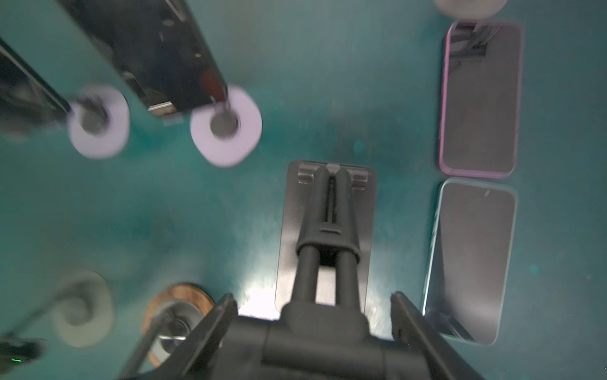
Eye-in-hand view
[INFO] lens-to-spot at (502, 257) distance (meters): 0.21
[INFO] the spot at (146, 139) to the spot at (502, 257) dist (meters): 0.42
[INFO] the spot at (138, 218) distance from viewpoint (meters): 0.26
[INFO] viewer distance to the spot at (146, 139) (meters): 0.27
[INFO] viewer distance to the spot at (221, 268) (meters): 0.25
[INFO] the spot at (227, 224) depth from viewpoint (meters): 0.25
